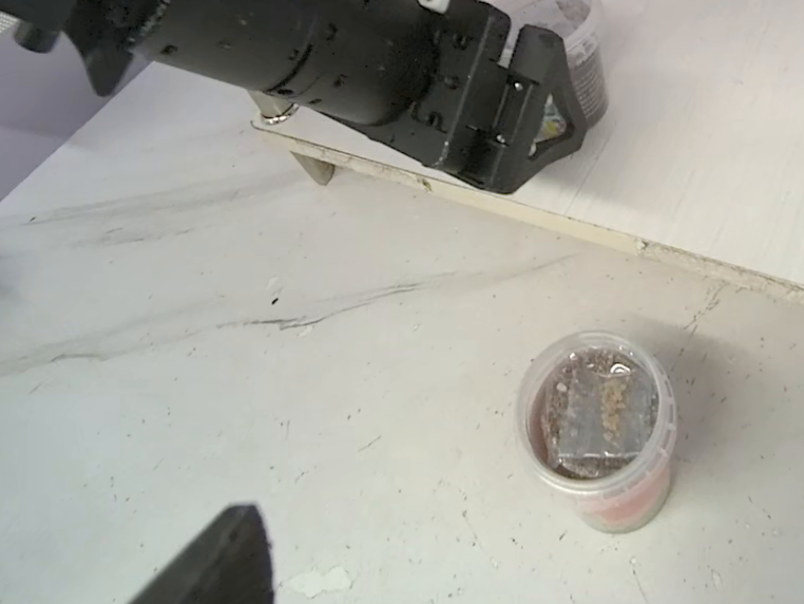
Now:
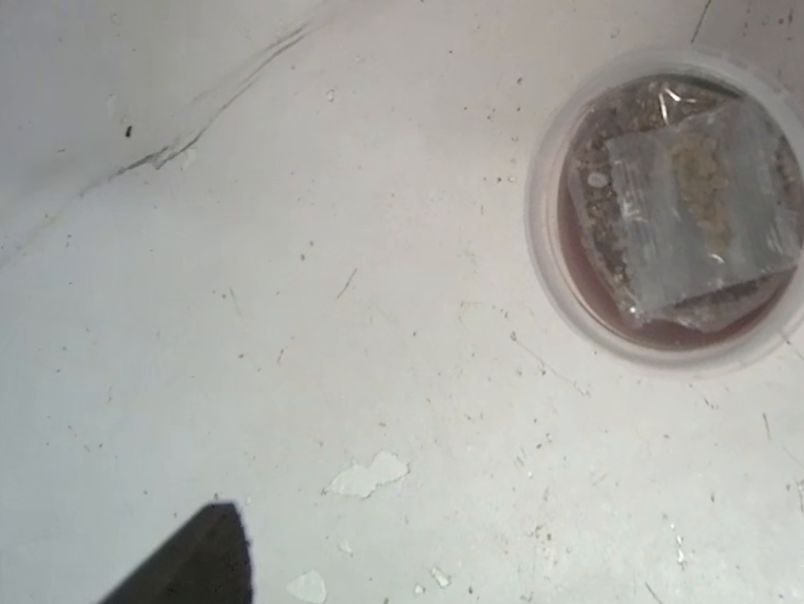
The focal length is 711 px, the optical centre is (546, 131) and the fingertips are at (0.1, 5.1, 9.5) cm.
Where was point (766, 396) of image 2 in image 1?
out of view
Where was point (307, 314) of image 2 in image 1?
[333, 454]
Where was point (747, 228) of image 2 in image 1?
[627, 434]
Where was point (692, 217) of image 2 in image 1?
[602, 420]
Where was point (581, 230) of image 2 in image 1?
[544, 410]
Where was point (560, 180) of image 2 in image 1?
[538, 395]
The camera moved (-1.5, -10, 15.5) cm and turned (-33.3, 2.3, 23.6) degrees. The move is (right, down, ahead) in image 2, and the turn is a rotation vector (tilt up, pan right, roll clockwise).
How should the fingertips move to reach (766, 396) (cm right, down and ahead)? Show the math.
Same point in image 1: out of view, so can't triangulate
Estimated depth ≈ 20.7 cm
Right of the camera ≈ 6.4 cm
Down from the camera ≈ 7.2 cm
Offset = (right, down, depth) - fingertips = (6.4, 7.2, 20.7) - (0.1, 5.1, 9.5) = (6.3, 2.1, 11.2) cm
If I closed now, would that point be between the fingertips? no
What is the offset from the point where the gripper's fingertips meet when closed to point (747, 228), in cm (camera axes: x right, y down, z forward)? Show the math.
Same point in image 1: (627, 434)
Lens distortion: small, but non-square pixels can throw off triangulation
Estimated depth ≈ 15.4 cm
Right of the camera = (x - centre x) × depth / focal length = (747 - 546) × 15.4 / 711 = 4.4 cm
Down from the camera = (y - centre y) × depth / focal length = (228 - 131) × 15.4 / 711 = 2.1 cm
Offset = (right, down, depth) - fingertips = (4.4, 2.1, 15.4) - (0.1, 5.1, 9.5) = (4.3, -3.0, 5.9) cm
If I closed now, would that point be between the fingertips? no
